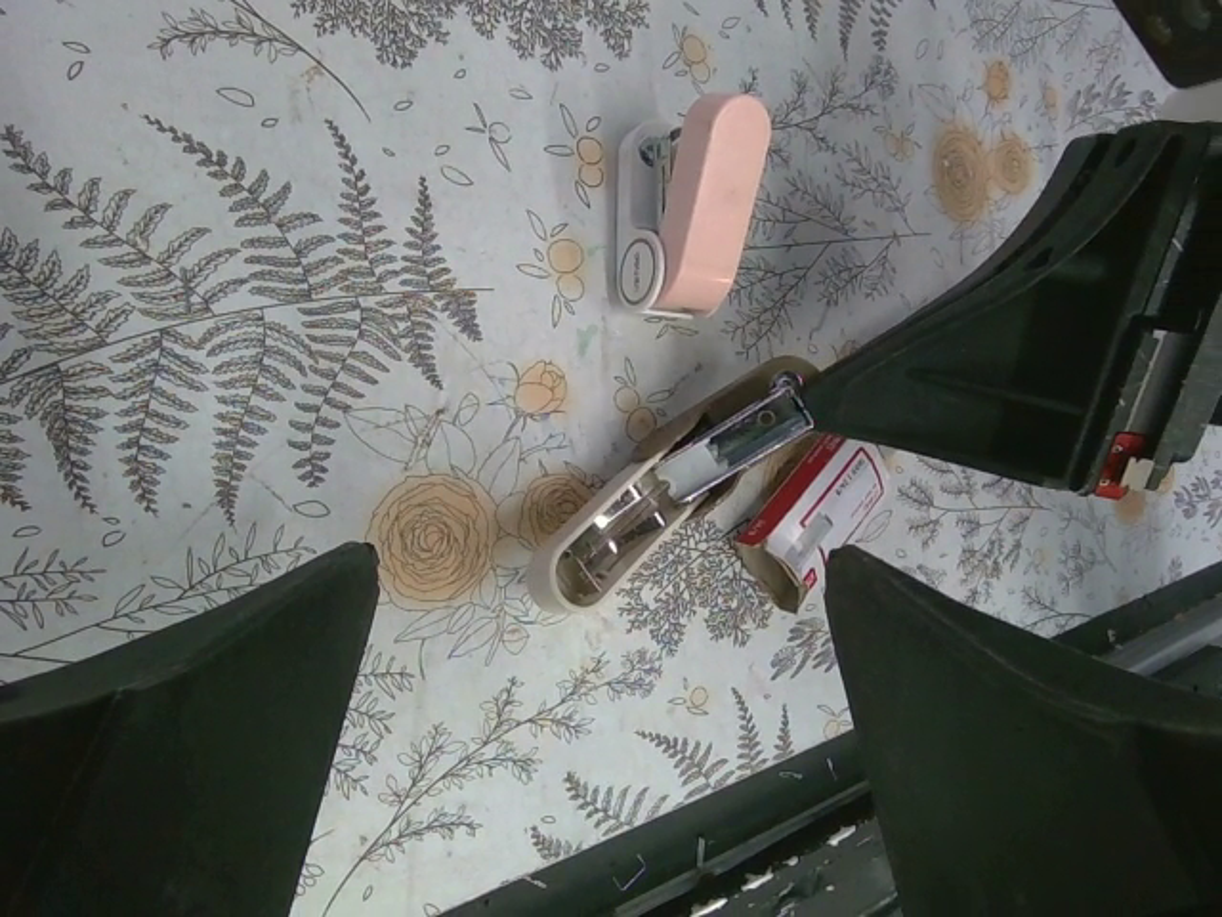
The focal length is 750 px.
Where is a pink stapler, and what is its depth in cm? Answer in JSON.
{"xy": [690, 180], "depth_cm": 21.6}
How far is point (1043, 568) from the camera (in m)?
0.382
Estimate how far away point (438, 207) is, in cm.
21.7
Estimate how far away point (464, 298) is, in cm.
22.2
